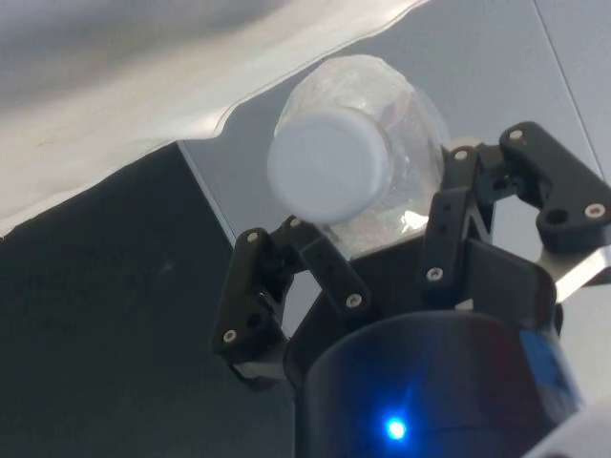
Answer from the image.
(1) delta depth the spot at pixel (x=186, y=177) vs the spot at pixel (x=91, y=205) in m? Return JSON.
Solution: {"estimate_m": 0.27}
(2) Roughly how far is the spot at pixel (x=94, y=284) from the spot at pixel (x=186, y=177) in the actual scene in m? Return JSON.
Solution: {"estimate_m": 0.39}
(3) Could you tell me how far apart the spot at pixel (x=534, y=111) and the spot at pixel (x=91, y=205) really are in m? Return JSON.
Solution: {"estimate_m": 0.83}
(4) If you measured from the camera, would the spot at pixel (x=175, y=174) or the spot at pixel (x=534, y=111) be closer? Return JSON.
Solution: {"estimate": "spot at pixel (x=534, y=111)"}
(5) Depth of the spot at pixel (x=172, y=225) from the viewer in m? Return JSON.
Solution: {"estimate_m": 1.22}
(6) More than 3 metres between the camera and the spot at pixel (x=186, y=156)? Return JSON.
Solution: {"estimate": false}
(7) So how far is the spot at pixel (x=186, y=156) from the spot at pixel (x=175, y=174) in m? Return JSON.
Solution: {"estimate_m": 0.08}
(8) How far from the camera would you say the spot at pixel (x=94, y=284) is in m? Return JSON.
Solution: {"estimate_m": 1.00}
